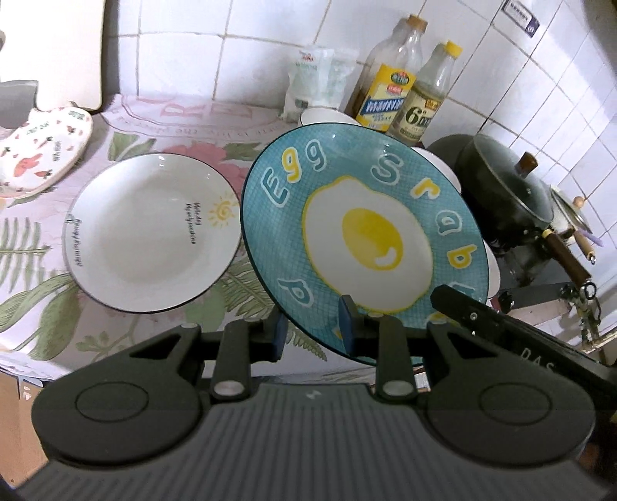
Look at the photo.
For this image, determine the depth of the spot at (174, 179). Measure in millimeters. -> Around 315 mm.
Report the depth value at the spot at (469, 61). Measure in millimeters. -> Around 438 mm.
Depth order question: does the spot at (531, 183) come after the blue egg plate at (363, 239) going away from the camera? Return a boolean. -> True
